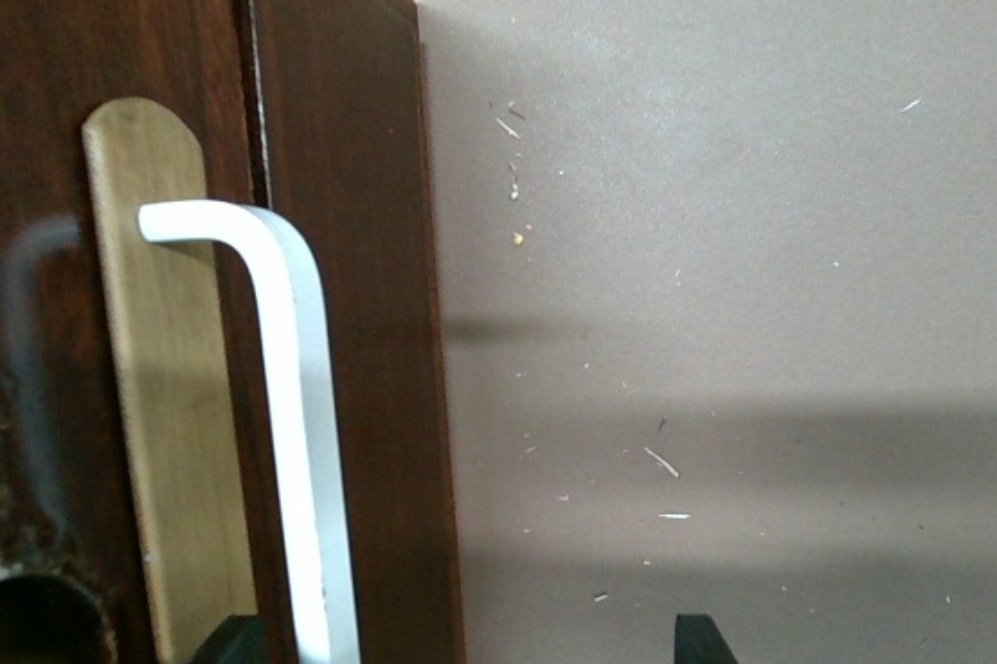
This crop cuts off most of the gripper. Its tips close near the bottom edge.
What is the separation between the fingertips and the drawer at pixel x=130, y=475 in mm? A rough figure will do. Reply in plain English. About 82mm from the drawer at pixel x=130, y=475.
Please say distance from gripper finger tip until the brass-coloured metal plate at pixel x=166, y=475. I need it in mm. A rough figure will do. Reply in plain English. Estimated at 77mm.
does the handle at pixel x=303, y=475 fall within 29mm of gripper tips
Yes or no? No.
